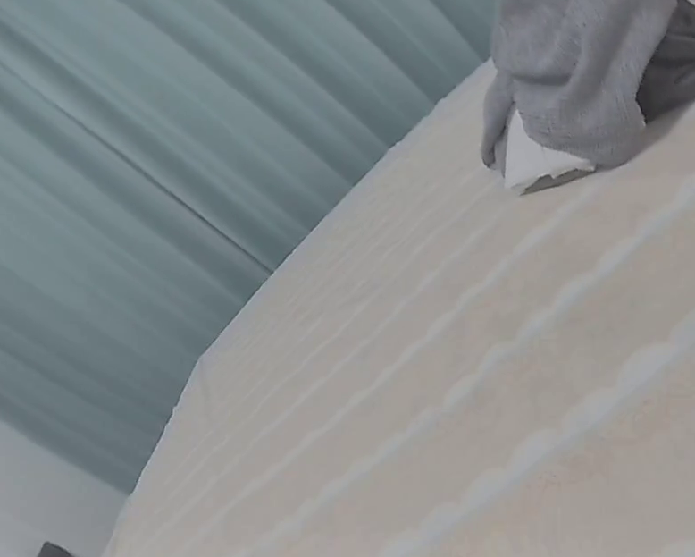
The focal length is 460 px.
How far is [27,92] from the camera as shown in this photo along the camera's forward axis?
1.513 meters

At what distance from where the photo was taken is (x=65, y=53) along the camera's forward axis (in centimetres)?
145.9

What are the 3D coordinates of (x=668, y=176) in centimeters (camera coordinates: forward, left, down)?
(23.2, -17.8, -6.8)

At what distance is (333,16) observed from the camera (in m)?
1.392

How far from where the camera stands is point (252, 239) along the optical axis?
1675mm

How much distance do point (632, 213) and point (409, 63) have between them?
1.341 meters

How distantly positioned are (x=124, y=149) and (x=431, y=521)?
1.723m

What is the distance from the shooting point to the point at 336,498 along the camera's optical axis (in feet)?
0.901

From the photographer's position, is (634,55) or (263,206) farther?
(263,206)

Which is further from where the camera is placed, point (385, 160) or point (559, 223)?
point (385, 160)

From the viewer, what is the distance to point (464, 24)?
4.495 ft

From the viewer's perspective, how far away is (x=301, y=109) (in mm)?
1500

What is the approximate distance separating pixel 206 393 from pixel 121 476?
6.140 ft

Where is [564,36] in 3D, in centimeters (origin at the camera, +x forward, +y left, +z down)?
(28.3, -13.6, -16.7)

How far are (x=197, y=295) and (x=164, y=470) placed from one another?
1003mm

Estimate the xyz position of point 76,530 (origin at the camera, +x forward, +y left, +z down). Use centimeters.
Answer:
(201.0, 147.3, 121.8)

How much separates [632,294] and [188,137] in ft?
5.250

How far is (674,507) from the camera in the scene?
112 millimetres

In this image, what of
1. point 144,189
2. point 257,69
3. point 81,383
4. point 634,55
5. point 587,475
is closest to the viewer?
point 587,475

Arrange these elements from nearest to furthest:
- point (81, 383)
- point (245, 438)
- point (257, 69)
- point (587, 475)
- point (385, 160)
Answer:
1. point (587, 475)
2. point (245, 438)
3. point (385, 160)
4. point (257, 69)
5. point (81, 383)

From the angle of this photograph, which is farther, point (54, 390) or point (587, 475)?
point (54, 390)

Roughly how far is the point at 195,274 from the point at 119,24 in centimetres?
91.0

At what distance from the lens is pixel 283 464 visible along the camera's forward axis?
15.05 inches
